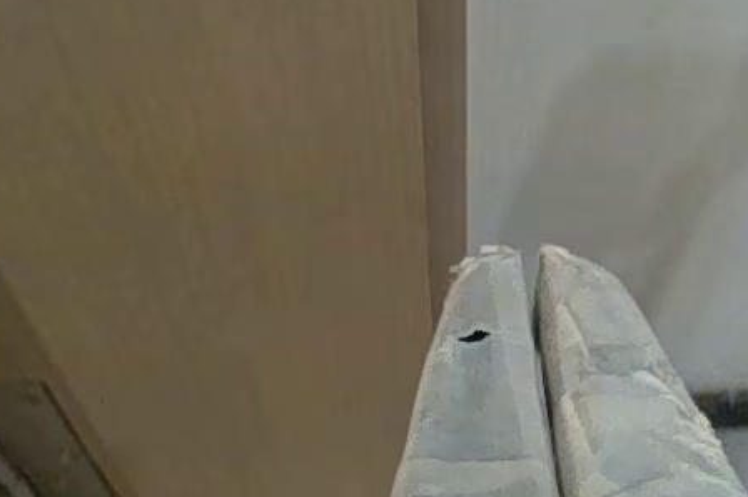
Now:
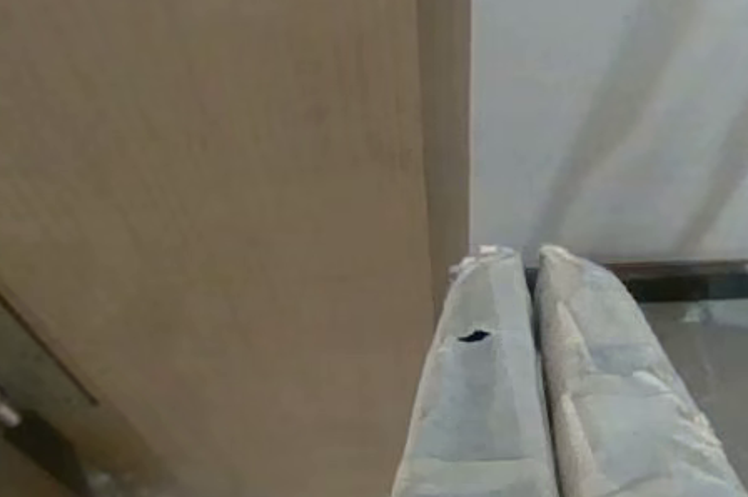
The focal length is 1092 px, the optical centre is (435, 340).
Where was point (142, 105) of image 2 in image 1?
[194, 200]
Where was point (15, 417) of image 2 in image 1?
out of view
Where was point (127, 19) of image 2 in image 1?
[189, 122]
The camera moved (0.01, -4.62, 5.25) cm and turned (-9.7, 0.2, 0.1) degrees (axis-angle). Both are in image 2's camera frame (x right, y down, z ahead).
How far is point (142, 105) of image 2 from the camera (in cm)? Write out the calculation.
Match in image 1: (194, 200)
Lens distortion: small
With the camera's turn undone = (194, 200) rotated by (9.7, -0.2, -0.1) degrees = (181, 6)
Shift in y = 6 - 105 = -99 px
Pixels from centre = 6 - 340 = -334 px
Depth = (focal length * move down - pixels from centre * move ahead) / shift = (1092 * (-4.62) - (-334) * 5.25) / (-99) = (-5045.04 - (-1753.5)) / (-99) = -3291.54 / (-99) = 33.2 cm
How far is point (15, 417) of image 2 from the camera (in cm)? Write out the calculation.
Match in image 1: out of view, so can't triangulate
Depth by eye ~ 60.9 cm
